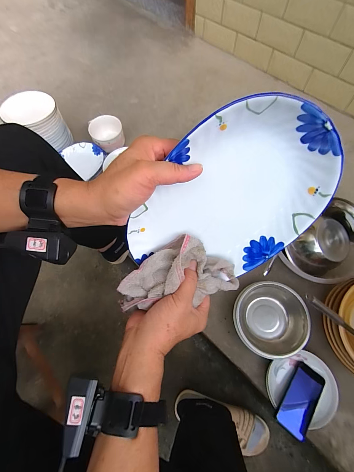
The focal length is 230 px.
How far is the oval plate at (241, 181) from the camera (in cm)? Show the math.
Edge pixels: (138, 264), (304, 99)
Actual size across the view: about 28.6 cm
Apparent size = sqrt((304 - 138)^2 + (264 - 99)^2) = 234 px
Distance from the camera = focal length * actual size / apparent size = 230 * 28.6 / 234 = 28.1 cm
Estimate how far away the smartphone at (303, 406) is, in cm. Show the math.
Edge pixels: (311, 368), (288, 432)
Actual size across the view: about 17.0 cm
Apparent size = sqrt((311 - 288)^2 + (432 - 368)^2) = 68 px
Distance from the camera = focal length * actual size / apparent size = 230 * 17.0 / 68 = 57.5 cm
